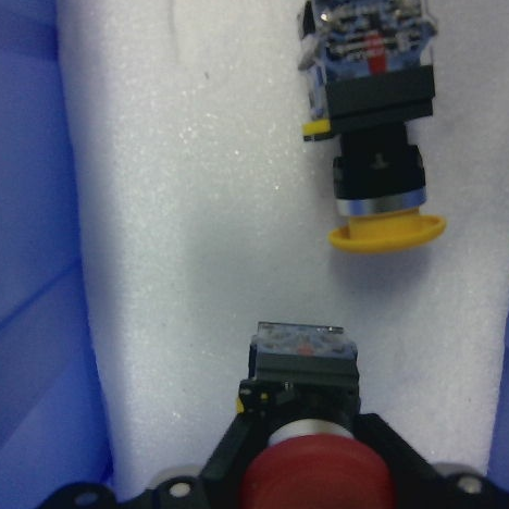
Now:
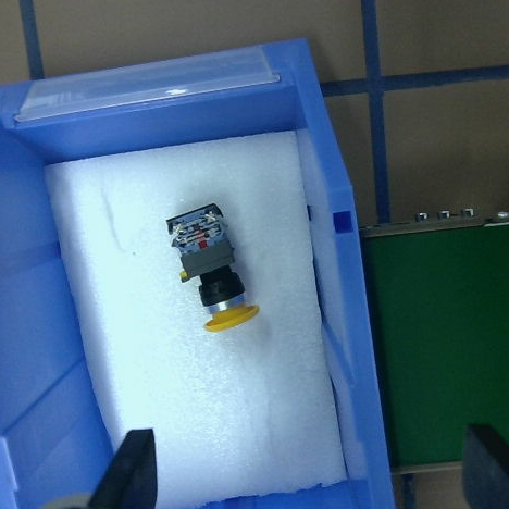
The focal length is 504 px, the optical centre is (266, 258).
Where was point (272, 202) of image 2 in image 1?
[496, 21]
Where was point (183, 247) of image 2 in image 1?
[336, 63]
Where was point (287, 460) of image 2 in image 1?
hidden
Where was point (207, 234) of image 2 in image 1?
[393, 42]
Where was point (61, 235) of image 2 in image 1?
[63, 10]
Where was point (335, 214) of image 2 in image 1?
out of view
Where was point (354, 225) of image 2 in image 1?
out of view
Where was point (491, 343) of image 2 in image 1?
out of view
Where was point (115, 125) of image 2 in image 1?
out of view
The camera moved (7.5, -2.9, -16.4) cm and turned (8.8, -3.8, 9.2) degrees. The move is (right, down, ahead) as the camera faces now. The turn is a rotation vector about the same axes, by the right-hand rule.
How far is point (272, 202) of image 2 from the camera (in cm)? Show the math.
Same point in image 1: (496, 21)
Lens distortion: small
Without the rotation = (496, 21) rotated by (-8.8, 3.8, -9.2) degrees = (487, 70)
Disparity in x = 487 - 272 = 215 px
Pixels from centre = 487 - 266 = 221 px
Depth = (focal length · move right - pixels from centre · move ahead) / disparity = (504 · 7.5 - 221 · (-16.4)) / 215 = (3780 - (-3624.4)) / 215 = 7404.4 / 215 = 34.4 cm
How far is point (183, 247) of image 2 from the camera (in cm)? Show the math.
Same point in image 1: (336, 63)
Lens distortion: small
Without the rotation = (336, 63) rotated by (-8.8, 3.8, -9.2) degrees = (341, 135)
Disparity in x = 341 - 183 = 158 px
Pixels from centre = 341 - 266 = 75 px
Depth = (focal length · move right - pixels from centre · move ahead) / disparity = (504 · 7.5 - 75 · (-16.4)) / 158 = (3780 - (-1230)) / 158 = 5010 / 158 = 31.7 cm
